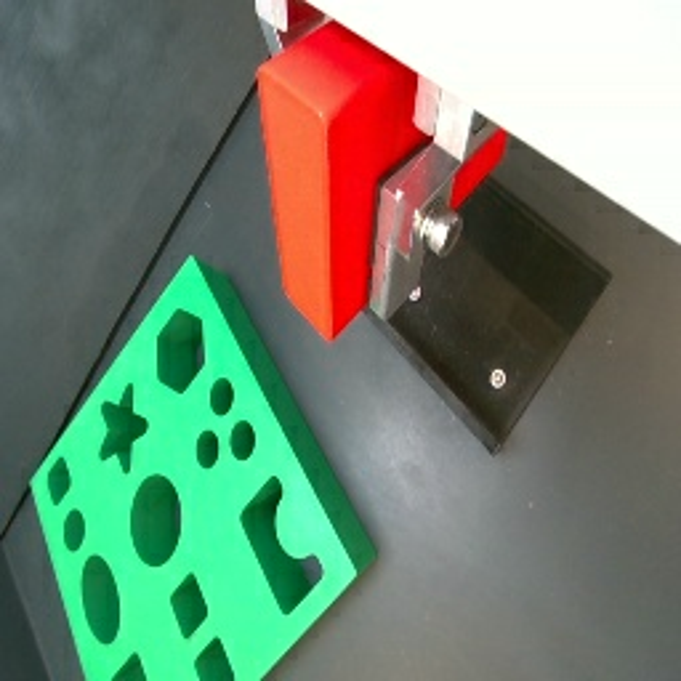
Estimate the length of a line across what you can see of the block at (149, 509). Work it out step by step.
Real span ≈ 24.3 cm
Endpoints: (54, 561), (304, 425)
Span in pixels = sqrt((304 - 54)^2 + (561 - 425)^2) = 285 px
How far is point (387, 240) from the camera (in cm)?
12.2
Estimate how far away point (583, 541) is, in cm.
26.2
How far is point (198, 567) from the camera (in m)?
0.306
